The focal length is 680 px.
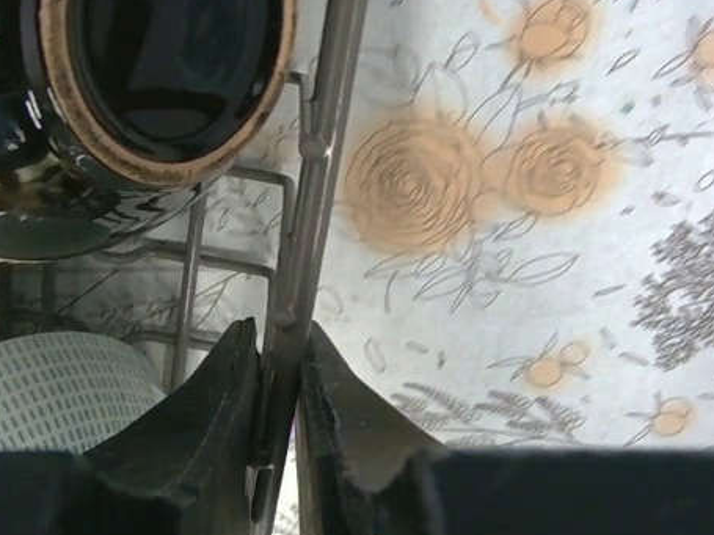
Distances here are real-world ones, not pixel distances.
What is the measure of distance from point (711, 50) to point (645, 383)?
10.5cm

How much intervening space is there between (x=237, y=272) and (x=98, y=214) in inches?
3.23

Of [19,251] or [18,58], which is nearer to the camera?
[18,58]

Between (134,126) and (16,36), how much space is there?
2.5 centimetres

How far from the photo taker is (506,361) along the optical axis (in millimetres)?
228

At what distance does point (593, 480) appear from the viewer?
0.035 meters

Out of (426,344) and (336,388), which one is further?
(426,344)

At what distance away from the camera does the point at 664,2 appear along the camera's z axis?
189mm

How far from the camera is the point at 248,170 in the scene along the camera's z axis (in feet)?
0.647

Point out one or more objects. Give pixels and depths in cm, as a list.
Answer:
- glossy dark brown bowl (79, 41): 10.8 cm

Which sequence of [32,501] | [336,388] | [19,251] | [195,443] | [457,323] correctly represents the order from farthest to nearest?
[457,323] → [19,251] → [336,388] → [195,443] → [32,501]

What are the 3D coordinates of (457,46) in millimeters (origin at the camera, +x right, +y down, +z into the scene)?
(27, -61, 189)

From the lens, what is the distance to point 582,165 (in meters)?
0.205

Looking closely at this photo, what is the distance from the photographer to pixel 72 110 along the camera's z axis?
0.365ft

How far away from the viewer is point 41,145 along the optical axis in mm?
113

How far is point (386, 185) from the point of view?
203 mm

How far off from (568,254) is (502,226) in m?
0.023

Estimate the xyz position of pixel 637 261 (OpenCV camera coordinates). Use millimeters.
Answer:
(85, -2, 217)
